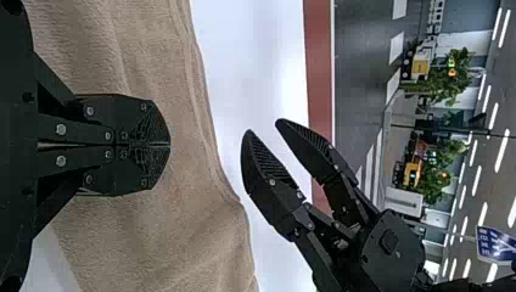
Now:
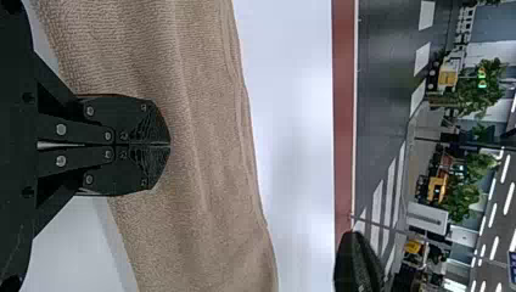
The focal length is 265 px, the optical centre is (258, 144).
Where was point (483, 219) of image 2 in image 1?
[454, 201]
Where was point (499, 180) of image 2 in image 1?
[468, 164]
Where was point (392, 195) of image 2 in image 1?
[371, 180]
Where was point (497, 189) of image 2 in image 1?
[466, 172]
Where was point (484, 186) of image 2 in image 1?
[455, 170]
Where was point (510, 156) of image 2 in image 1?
[477, 140]
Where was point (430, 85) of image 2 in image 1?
[404, 74]
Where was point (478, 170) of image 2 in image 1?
[449, 155]
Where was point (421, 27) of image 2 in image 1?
[395, 17]
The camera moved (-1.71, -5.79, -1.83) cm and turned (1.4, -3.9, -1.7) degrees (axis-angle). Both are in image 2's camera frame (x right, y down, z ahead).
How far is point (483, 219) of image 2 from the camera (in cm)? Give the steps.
In image 1: (454, 201)
Lens distortion: small
Without the rotation = (454, 201) rotated by (-1.4, 3.9, 1.7) degrees = (483, 218)
Disparity in y = 218 − 219 = -1 px, too small to triangulate
Depth by eye ≈ 928.9 cm
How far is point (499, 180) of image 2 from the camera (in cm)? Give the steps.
In image 1: (468, 164)
Lens distortion: small
Without the rotation = (468, 164) rotated by (-1.4, 3.9, 1.7) degrees = (499, 179)
Disparity in y = 179 − 180 = -1 px, too small to triangulate
Depth by eye ≈ 908.0 cm
